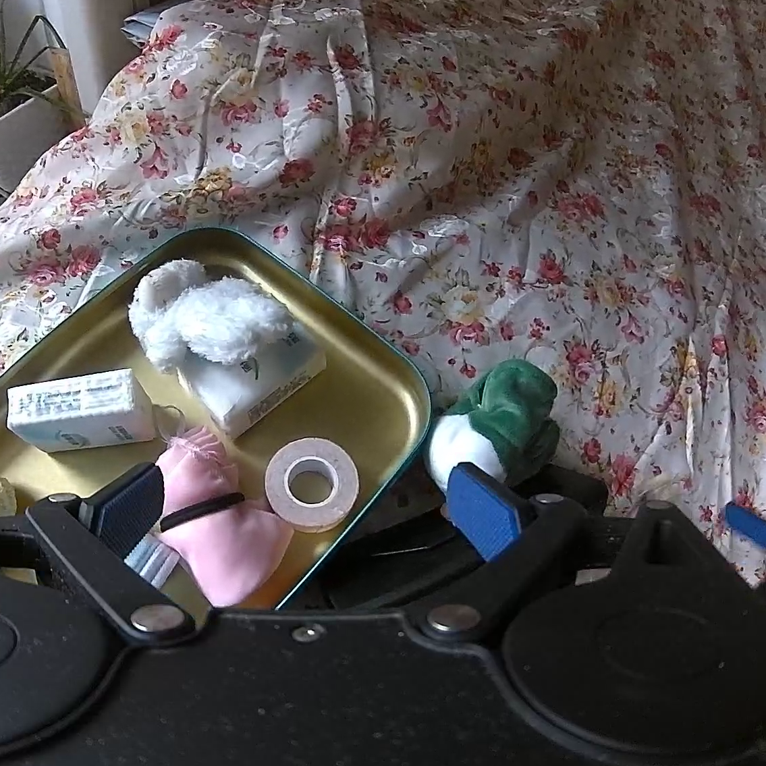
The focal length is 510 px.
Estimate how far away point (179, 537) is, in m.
0.223
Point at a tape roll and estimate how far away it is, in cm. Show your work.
Location: (305, 455)
Opposite edges: (275, 453), (348, 512)
Span in the image = sqrt((348 - 275)^2 + (512 - 453)^2) = 94 px
Physical span ≈ 4.7 cm
Distance = focal length * physical span / span in the image = 510 * 4.7 / 94 = 25.5 cm
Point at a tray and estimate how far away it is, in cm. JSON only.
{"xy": [369, 401], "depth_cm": 29.2}
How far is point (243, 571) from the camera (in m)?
0.214
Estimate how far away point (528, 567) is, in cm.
7.0
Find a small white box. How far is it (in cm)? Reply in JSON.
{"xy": [102, 407], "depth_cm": 23.4}
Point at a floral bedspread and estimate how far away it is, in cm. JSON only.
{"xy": [575, 157], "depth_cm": 39.5}
